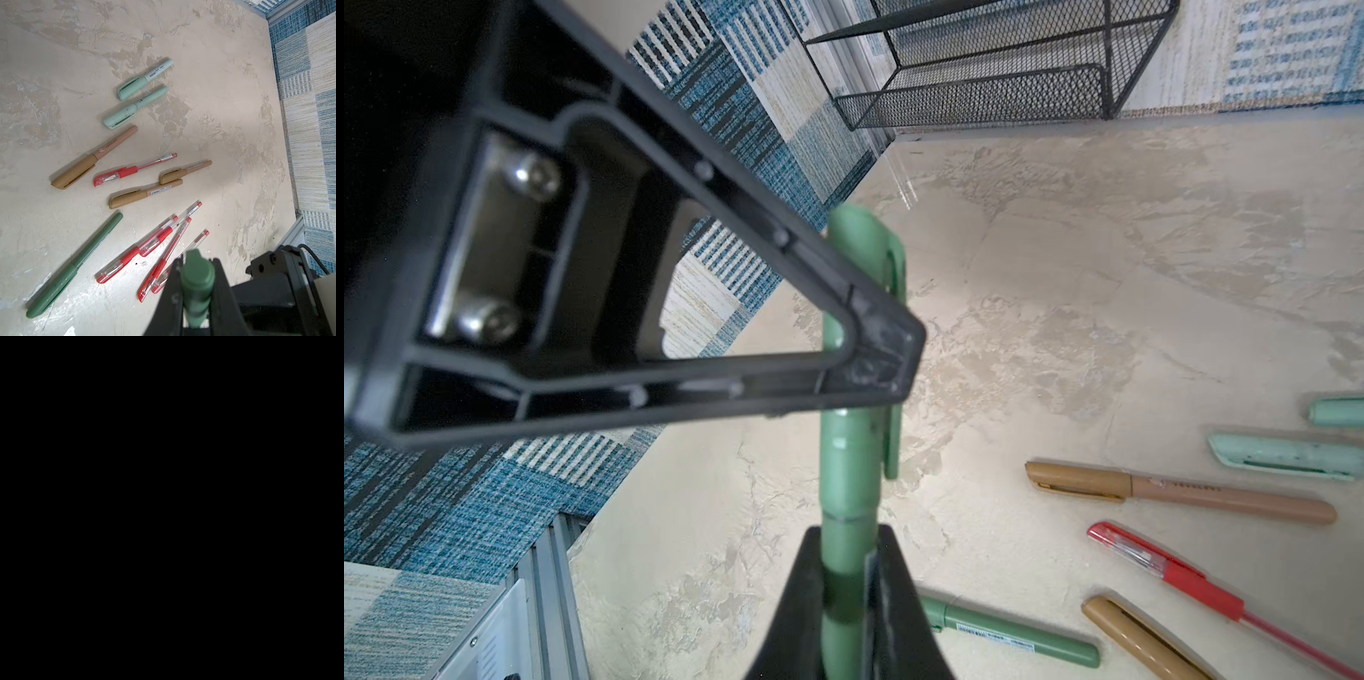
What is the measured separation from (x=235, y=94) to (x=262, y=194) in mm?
290

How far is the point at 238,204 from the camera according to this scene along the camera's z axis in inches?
18.71

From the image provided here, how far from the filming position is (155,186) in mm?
341

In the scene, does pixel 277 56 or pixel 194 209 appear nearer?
pixel 194 209

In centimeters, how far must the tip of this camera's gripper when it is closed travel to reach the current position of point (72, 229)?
23.0

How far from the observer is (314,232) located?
2.237 feet

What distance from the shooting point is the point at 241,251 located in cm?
47.4

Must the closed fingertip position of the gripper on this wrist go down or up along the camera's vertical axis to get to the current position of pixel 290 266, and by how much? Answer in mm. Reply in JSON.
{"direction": "down", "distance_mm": 22}

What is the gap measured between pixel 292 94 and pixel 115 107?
668 mm

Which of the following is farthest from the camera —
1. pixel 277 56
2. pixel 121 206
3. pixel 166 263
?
pixel 277 56

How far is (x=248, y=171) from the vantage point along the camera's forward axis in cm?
50.5

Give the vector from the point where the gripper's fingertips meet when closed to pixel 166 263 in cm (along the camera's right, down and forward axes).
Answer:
(-1.4, 10.9, 24.7)

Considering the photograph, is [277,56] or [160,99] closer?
[160,99]

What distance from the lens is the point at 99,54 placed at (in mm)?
301

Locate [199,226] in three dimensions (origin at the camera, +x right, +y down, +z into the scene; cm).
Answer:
(7.0, 11.6, 39.7)

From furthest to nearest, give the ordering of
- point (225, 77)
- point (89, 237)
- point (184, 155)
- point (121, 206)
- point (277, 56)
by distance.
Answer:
1. point (277, 56)
2. point (225, 77)
3. point (184, 155)
4. point (121, 206)
5. point (89, 237)

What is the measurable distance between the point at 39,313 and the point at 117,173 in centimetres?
17.4

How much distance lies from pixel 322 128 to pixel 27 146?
2.605 feet

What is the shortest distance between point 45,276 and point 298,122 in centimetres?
80.5

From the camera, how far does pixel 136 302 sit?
320 mm

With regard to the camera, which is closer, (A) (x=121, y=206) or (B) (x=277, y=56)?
(A) (x=121, y=206)

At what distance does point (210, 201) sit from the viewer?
41.7cm

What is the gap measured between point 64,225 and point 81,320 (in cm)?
12.4

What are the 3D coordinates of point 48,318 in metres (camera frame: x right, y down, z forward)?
(-0.142, 0.172, 0.261)

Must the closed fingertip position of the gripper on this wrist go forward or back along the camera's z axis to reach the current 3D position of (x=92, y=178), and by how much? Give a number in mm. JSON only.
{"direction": "forward", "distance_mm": 197}

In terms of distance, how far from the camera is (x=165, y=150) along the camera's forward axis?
35.8 cm

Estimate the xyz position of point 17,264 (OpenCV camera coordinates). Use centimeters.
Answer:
(-16.7, 10.3, 24.8)
